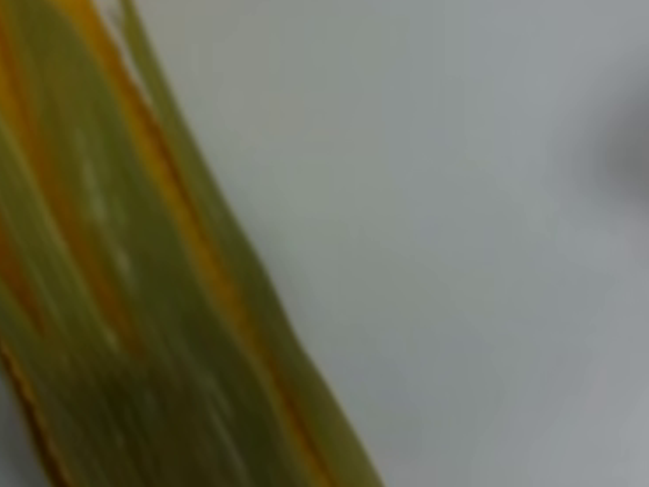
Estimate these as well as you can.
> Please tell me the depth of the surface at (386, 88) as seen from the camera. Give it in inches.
About 8.4 in.
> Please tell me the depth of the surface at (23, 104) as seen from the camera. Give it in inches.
About 7.0 in.
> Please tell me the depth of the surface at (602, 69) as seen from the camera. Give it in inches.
About 8.6 in.
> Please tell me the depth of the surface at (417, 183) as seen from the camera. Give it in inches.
About 8.4 in.
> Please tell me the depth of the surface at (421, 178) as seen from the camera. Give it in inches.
About 8.4 in.
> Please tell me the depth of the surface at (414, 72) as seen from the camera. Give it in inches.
About 8.5 in.
